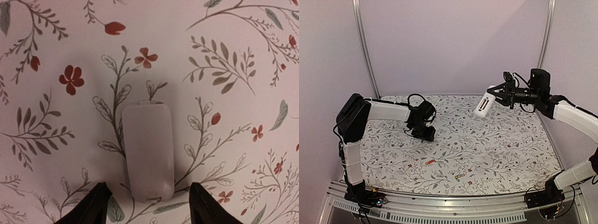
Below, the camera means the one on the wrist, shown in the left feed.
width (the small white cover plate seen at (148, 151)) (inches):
1.1
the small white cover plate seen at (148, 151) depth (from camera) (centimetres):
9.3
